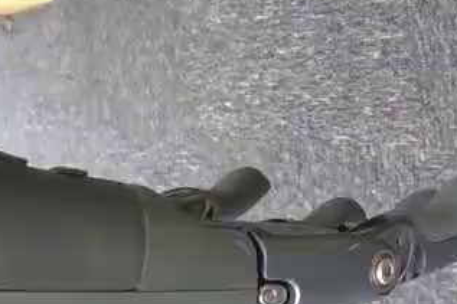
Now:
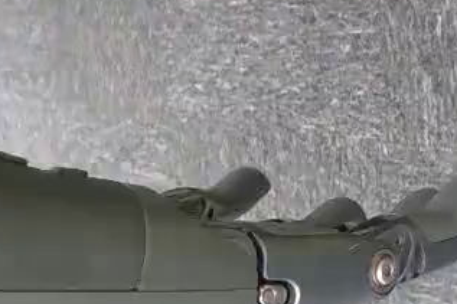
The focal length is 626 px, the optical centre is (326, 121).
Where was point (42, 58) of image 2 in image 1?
[72, 87]
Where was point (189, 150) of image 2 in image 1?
[221, 169]
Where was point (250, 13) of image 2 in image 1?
[275, 27]
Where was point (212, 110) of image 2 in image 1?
[243, 127]
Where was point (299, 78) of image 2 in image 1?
[329, 88]
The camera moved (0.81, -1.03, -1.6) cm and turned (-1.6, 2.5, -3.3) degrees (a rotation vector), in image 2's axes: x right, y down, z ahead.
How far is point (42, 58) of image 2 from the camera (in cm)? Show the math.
In image 1: (72, 87)
Lens distortion: small
Without the rotation = (72, 87) rotated by (1.6, -2.5, 3.3) degrees = (42, 53)
Shift in y = 53 − 58 = -5 px, too small to triangulate
Depth by eye ≈ 149.4 cm
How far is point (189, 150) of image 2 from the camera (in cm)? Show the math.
In image 1: (221, 169)
Lens distortion: small
Without the rotation = (221, 169) rotated by (1.6, -2.5, 3.3) degrees = (191, 145)
Shift in y = 145 − 150 = -5 px, too small to triangulate
Depth by eye ≈ 115.4 cm
